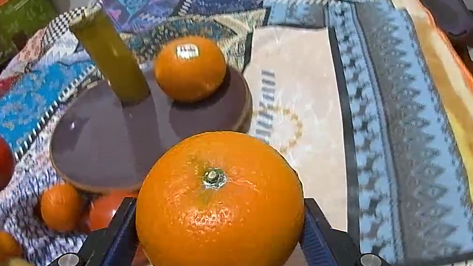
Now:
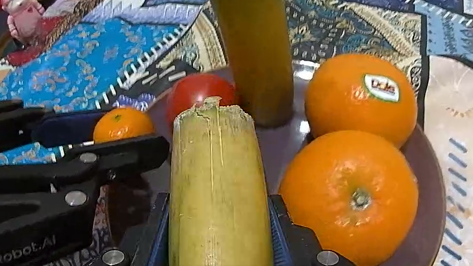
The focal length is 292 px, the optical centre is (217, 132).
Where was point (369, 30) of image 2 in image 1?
[222, 29]
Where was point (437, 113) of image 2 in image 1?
[256, 61]
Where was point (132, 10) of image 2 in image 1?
[67, 56]
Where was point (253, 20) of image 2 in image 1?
[112, 33]
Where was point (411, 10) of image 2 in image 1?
[259, 6]
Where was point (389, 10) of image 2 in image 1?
[242, 12]
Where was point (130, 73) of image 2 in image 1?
[66, 92]
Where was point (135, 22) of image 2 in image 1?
[69, 63]
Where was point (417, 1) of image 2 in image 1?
out of view
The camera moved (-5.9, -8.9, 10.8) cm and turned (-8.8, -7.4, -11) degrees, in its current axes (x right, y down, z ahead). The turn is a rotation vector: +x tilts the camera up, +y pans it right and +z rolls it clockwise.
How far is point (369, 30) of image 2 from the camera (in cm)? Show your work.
In image 1: (222, 29)
Lens distortion: too large to triangulate
Depth by eye ≈ 23.9 cm
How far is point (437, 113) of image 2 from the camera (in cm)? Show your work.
In image 1: (256, 61)
Lens distortion: too large to triangulate
Depth by eye ≈ 15.6 cm
